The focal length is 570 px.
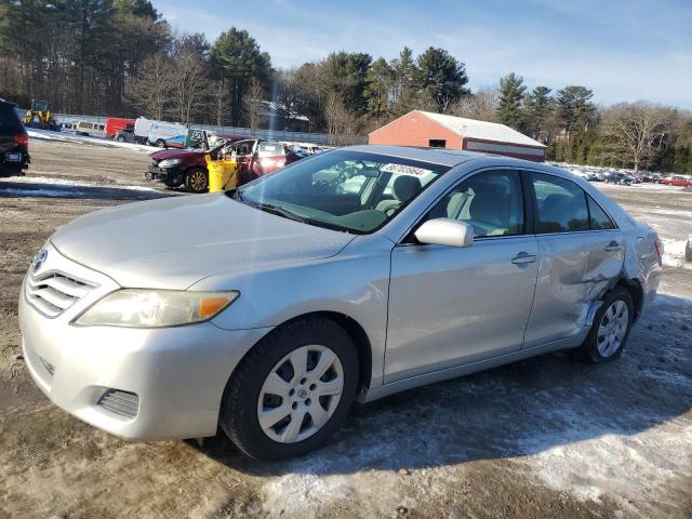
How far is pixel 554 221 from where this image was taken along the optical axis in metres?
4.14

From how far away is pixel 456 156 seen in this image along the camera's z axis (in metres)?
3.92

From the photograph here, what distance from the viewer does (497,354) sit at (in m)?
3.78

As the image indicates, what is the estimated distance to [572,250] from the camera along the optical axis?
413cm

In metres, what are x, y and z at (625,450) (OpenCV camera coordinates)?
(1.68, 1.15, 3.46)

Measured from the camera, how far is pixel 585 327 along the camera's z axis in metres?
4.45

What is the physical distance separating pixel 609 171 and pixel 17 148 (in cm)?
6987

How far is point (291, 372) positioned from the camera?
2799 mm

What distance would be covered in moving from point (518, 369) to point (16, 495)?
349 centimetres

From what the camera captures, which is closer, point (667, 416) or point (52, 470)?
point (52, 470)

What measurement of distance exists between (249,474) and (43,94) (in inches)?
3094

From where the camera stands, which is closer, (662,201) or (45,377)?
(45,377)

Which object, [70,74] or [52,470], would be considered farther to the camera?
[70,74]

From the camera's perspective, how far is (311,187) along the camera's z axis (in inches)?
152

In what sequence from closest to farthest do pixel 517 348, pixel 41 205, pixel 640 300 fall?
pixel 517 348 < pixel 640 300 < pixel 41 205

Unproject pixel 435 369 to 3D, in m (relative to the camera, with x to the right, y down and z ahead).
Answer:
(0.53, 0.65, 3.42)

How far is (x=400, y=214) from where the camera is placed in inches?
129

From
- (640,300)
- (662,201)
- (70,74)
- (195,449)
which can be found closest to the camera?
(195,449)

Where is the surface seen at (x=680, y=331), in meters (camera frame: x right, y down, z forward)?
(3.49, 0.75, 5.99)

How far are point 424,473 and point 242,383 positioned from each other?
1.10 metres

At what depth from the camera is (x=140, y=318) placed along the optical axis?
8.02 feet

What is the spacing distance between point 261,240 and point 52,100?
78.3m

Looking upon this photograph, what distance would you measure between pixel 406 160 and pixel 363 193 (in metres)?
0.42
